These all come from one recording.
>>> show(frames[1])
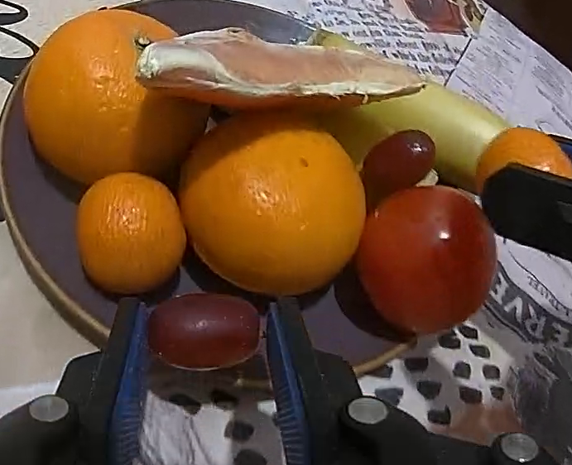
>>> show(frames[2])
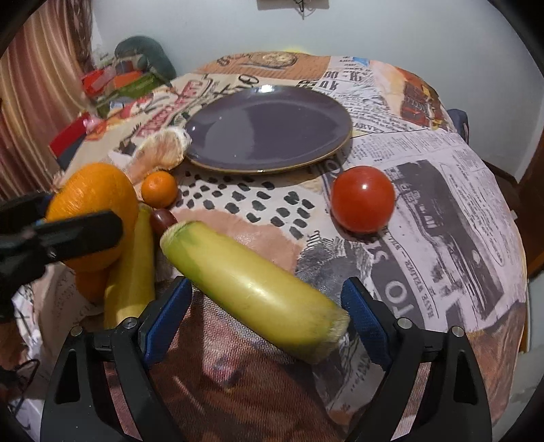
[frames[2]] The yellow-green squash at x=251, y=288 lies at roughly 9.8 centimeters from the camera.
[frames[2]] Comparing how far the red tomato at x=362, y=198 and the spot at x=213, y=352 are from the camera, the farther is the red tomato at x=362, y=198.
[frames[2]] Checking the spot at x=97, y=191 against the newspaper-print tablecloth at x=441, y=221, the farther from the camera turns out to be the newspaper-print tablecloth at x=441, y=221.
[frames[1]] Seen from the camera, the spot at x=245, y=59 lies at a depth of 13.7 centimeters.
